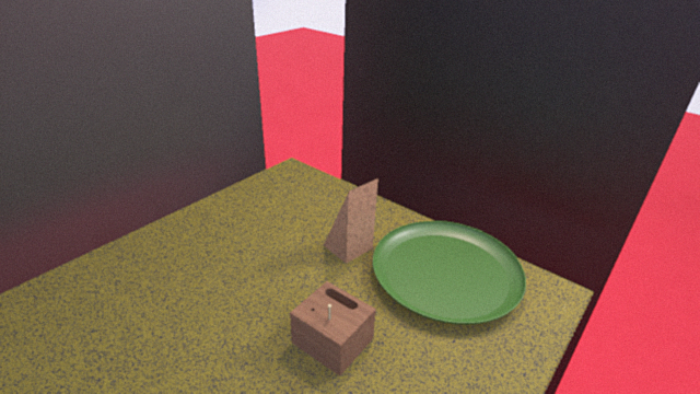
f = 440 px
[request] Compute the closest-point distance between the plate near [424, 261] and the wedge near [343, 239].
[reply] about 1.2 centimetres
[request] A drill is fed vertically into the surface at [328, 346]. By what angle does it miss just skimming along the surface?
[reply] about 0°
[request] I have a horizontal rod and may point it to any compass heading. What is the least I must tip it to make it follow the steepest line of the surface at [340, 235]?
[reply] about 90°
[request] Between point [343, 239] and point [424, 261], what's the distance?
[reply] about 13.4 centimetres
